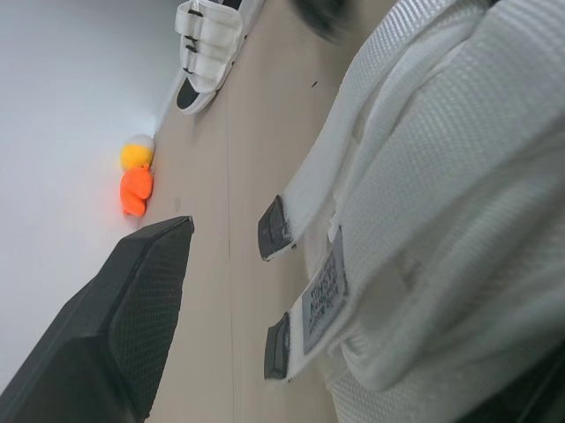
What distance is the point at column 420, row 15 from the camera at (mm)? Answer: 68
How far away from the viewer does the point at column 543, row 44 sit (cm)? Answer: 6.0
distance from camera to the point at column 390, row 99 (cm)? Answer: 6.8
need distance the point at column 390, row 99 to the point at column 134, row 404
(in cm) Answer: 7.6
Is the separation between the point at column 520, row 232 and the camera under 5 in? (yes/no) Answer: yes
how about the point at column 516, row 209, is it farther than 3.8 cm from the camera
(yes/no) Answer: yes
